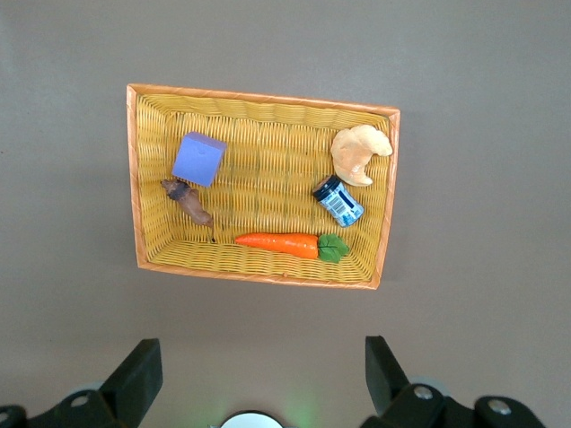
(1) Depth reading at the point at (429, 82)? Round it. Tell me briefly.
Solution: Estimated at 0.54 meters.
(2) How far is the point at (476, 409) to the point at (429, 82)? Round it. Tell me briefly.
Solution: Close to 0.54 meters.
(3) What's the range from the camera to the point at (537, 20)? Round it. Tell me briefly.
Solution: It's about 0.52 meters away.
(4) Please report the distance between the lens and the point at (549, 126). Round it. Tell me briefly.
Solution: Close to 0.55 meters.
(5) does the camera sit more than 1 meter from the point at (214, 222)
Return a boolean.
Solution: False
